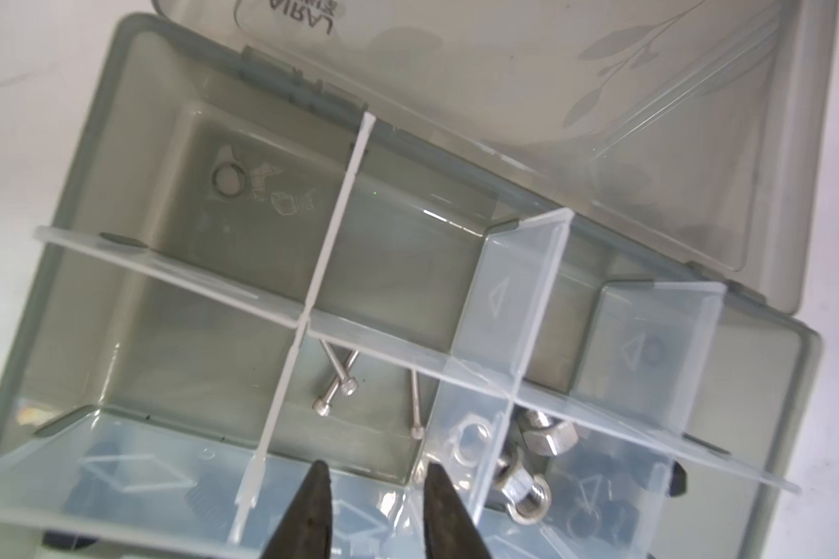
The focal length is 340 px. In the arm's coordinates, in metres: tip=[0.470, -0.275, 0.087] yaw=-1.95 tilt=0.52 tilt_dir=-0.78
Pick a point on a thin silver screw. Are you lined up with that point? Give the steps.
Thin silver screw: pixel (324, 402)
Going straight down, the gripper lands at: (346, 411)
Gap right in the image ≈ -0.010 m
Gap up in the image ≈ 0.004 m
Image right, in the arm's axes = (cos(yaw), sin(yaw)) = (cos(-1.95), sin(-1.95)) = (-0.370, -0.929)
Image up, in the arm's axes = (-sin(yaw), cos(yaw)) = (0.929, -0.370)
Move = gap right × image right + gap up × image up = -0.010 × (-0.370, -0.929) + 0.004 × (0.929, -0.370) = (0.007, 0.008) m
Target = tip + move = (0.470, -0.275) + (0.007, 0.008) = (0.477, -0.267) m
Length of the move = √(0.007² + 0.008²) = 0.011 m
Lined up (within 0.02 m)? 0.011 < 0.02, so yes
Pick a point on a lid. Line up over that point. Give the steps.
Lid: pixel (561, 98)
Going straight down, the gripper lands at: (346, 411)
Gap right in the image ≈ 0.107 m
Gap up in the image ≈ 0.142 m
Image right, in the arm's axes = (cos(yaw), sin(yaw)) = (cos(-1.95), sin(-1.95)) = (-0.370, -0.929)
Image up, in the arm's axes = (-sin(yaw), cos(yaw)) = (0.929, -0.370)
Move = gap right × image right + gap up × image up = 0.107 × (-0.370, -0.929) + 0.142 × (0.929, -0.370) = (0.092, -0.152) m
Target = tip + move = (0.470, -0.275) + (0.092, -0.152) = (0.562, -0.427) m
Length of the move = √(0.092² + (-0.152)²) = 0.178 m
Lined up before the move (within 0.02 m)? 0.178 ≥ 0.02, so no
